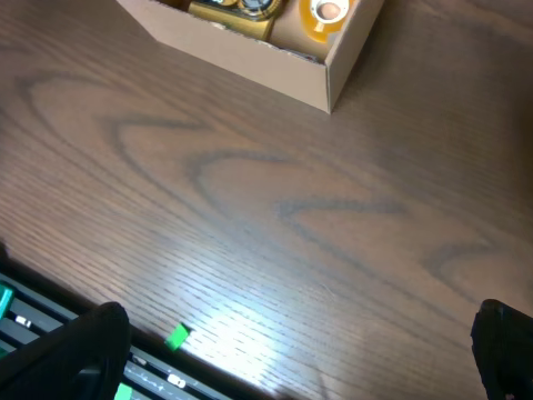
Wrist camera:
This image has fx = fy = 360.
side offset from the jaws to the box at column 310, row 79 (cm):
1 to the right
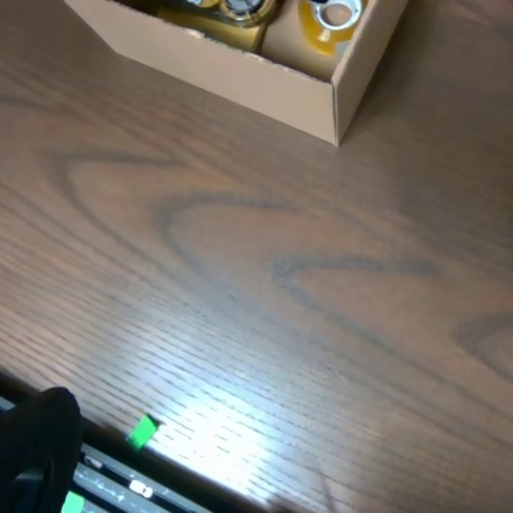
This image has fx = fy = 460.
side offset from the jaws to the box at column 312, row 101 (cm):
1 to the right
